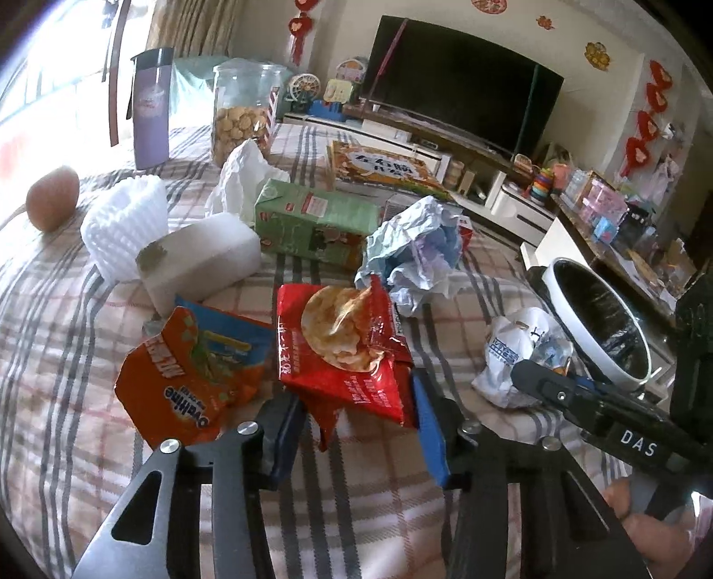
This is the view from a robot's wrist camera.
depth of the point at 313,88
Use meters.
~1.587 m.

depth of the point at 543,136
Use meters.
~1.325 m.

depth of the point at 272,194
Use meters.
~0.174 m.

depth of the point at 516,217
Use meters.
~1.428 m.

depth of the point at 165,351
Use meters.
~0.094 m.

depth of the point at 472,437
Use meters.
~0.068 m.

